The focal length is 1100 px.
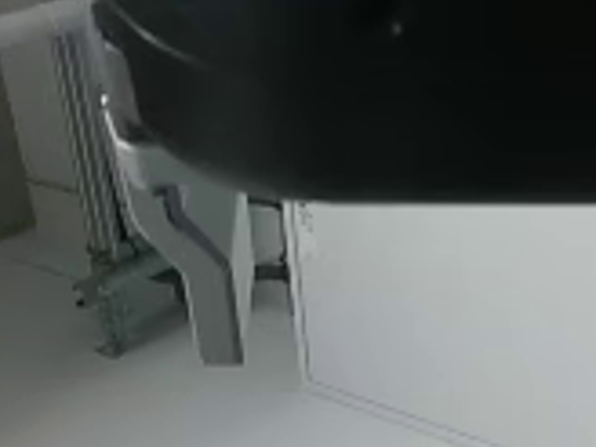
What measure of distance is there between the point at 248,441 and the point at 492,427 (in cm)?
41.4

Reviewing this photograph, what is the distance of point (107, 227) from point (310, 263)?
47.6cm

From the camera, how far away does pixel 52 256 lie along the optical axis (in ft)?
8.81

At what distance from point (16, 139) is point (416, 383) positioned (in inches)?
54.41

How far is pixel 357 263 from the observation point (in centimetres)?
180.6

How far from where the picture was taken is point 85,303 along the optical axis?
2091mm

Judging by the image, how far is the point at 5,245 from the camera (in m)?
2.77

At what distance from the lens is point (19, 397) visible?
2070 mm

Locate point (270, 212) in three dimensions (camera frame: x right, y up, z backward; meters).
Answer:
(-0.054, 0.021, -2.209)

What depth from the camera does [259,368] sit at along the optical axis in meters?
2.09

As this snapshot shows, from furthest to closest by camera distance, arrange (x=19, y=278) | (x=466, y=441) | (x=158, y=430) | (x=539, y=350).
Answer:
(x=19, y=278)
(x=158, y=430)
(x=466, y=441)
(x=539, y=350)

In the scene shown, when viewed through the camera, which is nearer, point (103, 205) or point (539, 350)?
point (539, 350)

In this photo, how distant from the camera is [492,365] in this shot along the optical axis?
1.70m

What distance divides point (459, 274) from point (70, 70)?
0.82 metres

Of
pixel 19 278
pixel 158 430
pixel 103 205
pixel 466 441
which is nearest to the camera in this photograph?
pixel 466 441

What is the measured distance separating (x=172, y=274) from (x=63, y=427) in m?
0.43

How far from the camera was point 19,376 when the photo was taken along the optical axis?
2150mm

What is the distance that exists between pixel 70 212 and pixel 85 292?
68.8 centimetres

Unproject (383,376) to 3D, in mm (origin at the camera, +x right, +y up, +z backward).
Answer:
(146, -261, -1870)

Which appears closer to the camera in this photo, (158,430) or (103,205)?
(158,430)

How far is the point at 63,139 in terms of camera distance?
2.65 m

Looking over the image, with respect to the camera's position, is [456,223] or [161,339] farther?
[161,339]

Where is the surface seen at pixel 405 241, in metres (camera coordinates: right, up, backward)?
(0.168, -0.028, -1.725)
